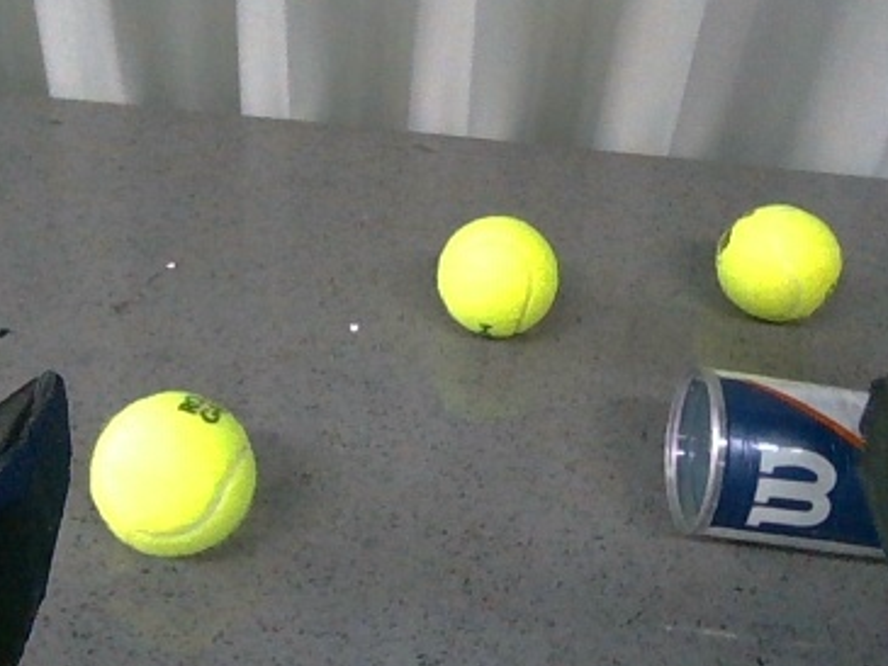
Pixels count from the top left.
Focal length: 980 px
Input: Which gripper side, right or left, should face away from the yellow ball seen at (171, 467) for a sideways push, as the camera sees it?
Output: right
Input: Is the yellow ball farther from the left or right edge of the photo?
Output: right
